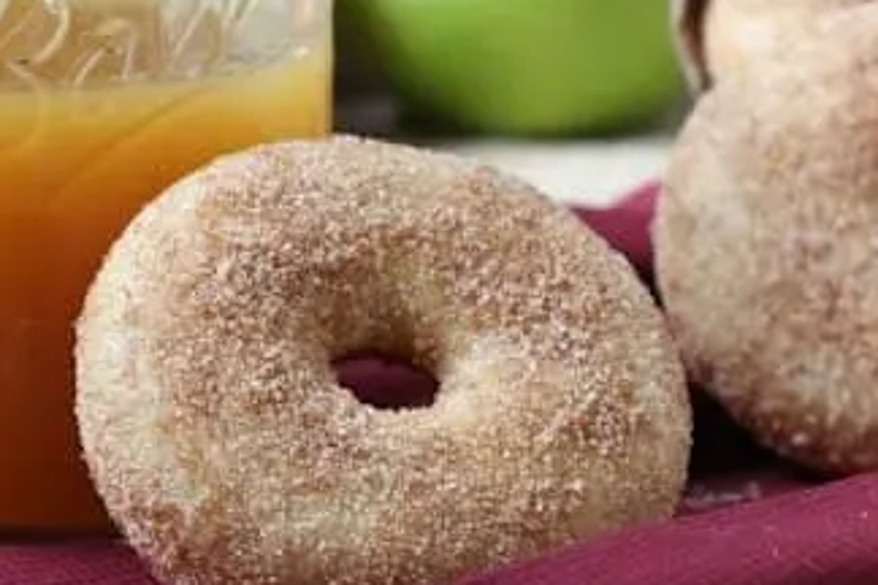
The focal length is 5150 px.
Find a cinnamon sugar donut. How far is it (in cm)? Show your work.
Position in the image: (326, 459)
Endpoints: (82, 383), (684, 377)
Apparent size = sqrt((684 - 82)**2 + (383 - 377)**2) = 602 px
Real size ~ 7.2 cm
Distance from the camera = focal length * real size / apparent size = 5150 * 7.2 / 602 = 61.6 cm
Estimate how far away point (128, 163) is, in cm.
64.8
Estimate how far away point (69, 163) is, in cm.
64.6
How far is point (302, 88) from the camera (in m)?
0.670
